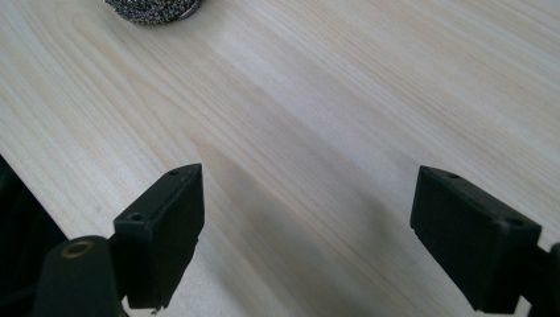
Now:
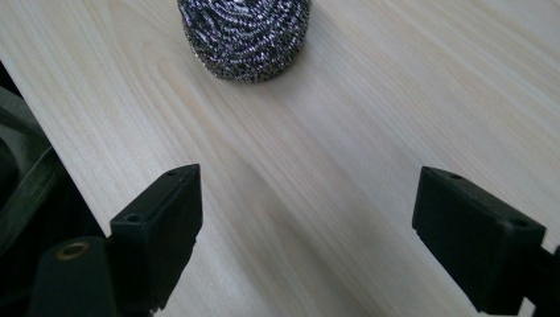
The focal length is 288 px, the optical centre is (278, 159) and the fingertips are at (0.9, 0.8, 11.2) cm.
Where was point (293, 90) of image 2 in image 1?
[208, 27]
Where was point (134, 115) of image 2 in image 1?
[51, 71]
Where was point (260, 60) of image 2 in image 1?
out of view
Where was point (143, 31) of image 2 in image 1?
out of view
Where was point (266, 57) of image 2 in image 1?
out of view
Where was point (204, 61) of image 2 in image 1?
[113, 6]
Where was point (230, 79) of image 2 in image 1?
[142, 22]
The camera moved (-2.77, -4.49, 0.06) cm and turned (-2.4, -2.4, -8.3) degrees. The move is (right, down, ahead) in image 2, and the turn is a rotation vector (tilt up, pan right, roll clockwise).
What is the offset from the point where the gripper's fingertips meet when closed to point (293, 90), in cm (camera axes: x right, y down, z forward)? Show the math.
Same point in image 1: (208, 27)
Lens distortion: small
With the camera's turn undone = (208, 27) rotated by (2.4, 2.4, 8.3) degrees = (240, 5)
Shift in y = 5 - 90 = -85 px
Pixels from centre = 5 - 159 = -154 px
Depth = (focal length · move down - pixels from centre · move ahead) / shift = (288 · (-4.49) - (-154) · 0.06) / (-85) = (-1293.12 - (-9.24)) / (-85) = -1283.88 / (-85) = 15.1 cm
Right of the camera = (x - centre x) · depth / focal length = (293 - 278) · 15.1 / 288 = 0.8 cm
Down from the camera = (y - centre y) · depth / focal length = (90 - 159) · 15.1 / 288 = -3.6 cm
From the fingertips = (right, down, depth) - fingertips = (0.8, -3.6, 15.1) - (0.9, 0.8, 11.2) = (-0.1, -4.4, 3.9) cm
Between the fingers? no
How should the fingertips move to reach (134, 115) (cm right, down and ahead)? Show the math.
Same point in image 1: (51, 71)
Lens distortion: small
With the camera's turn undone = (51, 71) rotated by (2.4, 2.4, 8.3) degrees = (82, 30)
Shift in y = 30 - 115 = -85 px
Pixels from centre = 30 - 159 = -129 px
Depth = (focal length · move down - pixels from centre · move ahead) / shift = (288 · (-4.49) - (-129) · 0.06) / (-85) = (-1293.12 - (-7.74)) / (-85) = -1285.38 / (-85) = 15.1 cm
Right of the camera ≈ -7.7 cm
Down from the camera ≈ -2.3 cm
From the fingertips = (right, down, depth) - fingertips = (-7.7, -2.3, 15.1) - (0.9, 0.8, 11.2) = (-8.6, -3.1, 3.9) cm
Between the fingers? no
